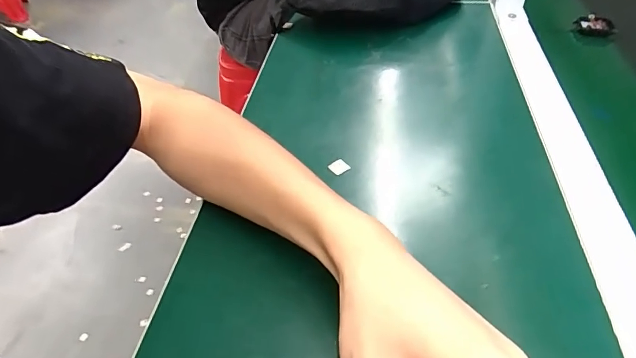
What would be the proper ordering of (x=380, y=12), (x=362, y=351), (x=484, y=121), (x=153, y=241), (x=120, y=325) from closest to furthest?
(x=362, y=351) < (x=380, y=12) < (x=484, y=121) < (x=120, y=325) < (x=153, y=241)

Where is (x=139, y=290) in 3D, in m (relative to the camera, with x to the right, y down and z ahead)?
(-0.472, 0.297, 1.154)

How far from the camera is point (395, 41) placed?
53.8cm

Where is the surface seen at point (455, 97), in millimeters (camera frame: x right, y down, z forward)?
(210, -125, 633)

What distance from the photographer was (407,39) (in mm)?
535

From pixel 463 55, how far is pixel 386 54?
0.460ft

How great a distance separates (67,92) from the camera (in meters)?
0.296

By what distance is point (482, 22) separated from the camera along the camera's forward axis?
58.2 centimetres

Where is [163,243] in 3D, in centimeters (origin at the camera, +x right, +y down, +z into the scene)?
(-44.7, 18.7, 124.9)

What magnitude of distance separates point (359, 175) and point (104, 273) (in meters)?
1.073

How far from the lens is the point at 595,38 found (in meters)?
0.534

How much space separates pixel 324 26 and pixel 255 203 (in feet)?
1.157

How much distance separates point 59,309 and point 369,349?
3.979 ft

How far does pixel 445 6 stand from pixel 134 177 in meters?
1.178

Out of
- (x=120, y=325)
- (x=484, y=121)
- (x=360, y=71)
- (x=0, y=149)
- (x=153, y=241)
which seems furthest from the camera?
(x=153, y=241)

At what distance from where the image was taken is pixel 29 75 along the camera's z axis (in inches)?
10.86

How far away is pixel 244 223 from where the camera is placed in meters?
0.327

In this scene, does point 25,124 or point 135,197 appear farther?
point 135,197

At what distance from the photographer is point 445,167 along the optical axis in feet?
2.311

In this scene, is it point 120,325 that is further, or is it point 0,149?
point 120,325

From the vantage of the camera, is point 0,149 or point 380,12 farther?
point 380,12

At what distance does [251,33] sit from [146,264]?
2.290 ft

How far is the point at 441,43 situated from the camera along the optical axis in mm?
568
